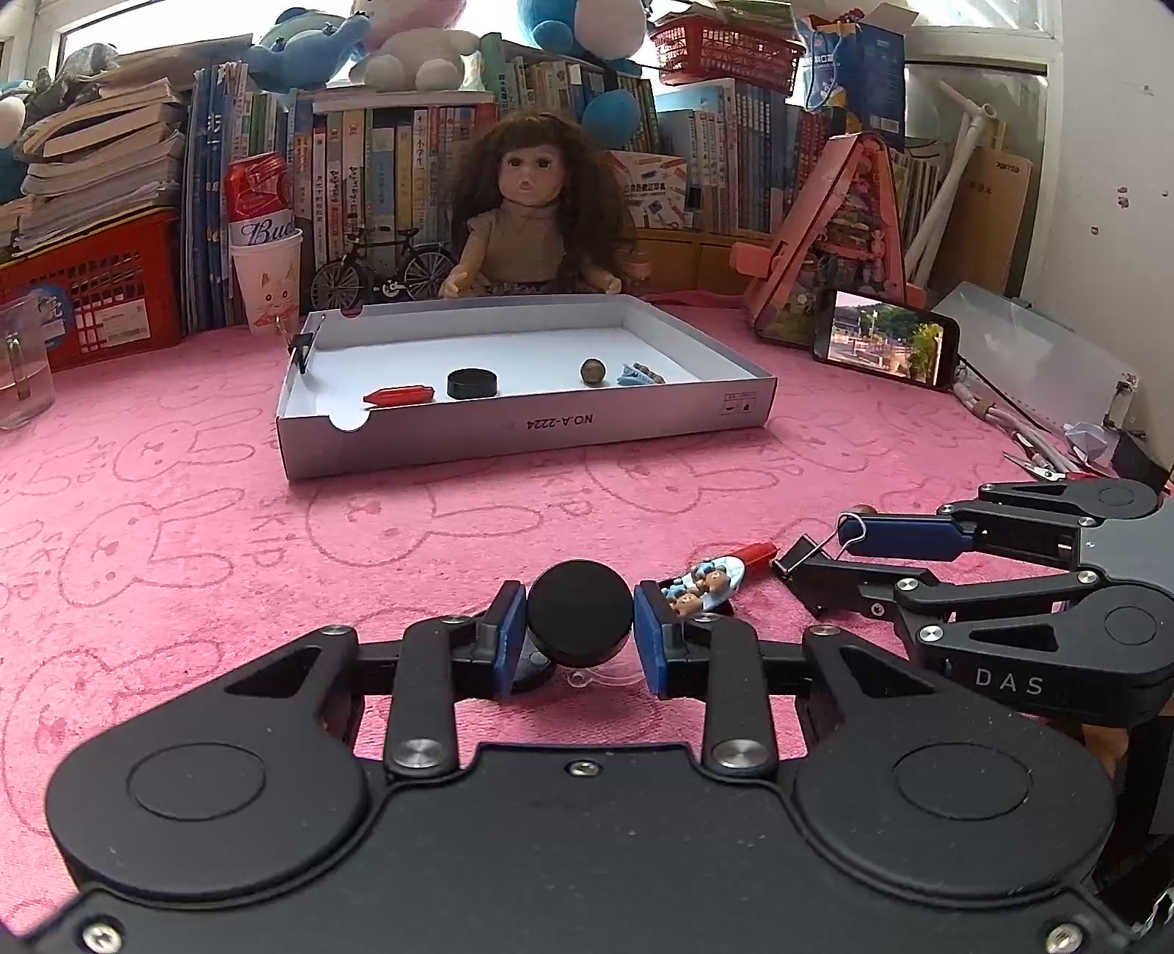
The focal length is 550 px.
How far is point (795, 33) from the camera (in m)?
0.534
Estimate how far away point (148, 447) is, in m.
0.270
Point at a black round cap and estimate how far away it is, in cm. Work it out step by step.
Pixel: (580, 613)
Opposite edges: (580, 560), (580, 668)
Size in the image = 668 - 560 = 108 px
Physical size: about 3.1 cm
Depth = focal length * physical size / size in the image = 550 * 3.1 / 108 = 15.8 cm
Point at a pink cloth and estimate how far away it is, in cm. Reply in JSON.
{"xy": [220, 529], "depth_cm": 21.5}
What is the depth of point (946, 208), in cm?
65.9
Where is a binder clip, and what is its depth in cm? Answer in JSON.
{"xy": [303, 351], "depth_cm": 33.9}
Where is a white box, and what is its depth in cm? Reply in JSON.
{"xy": [529, 430], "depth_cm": 29.2}
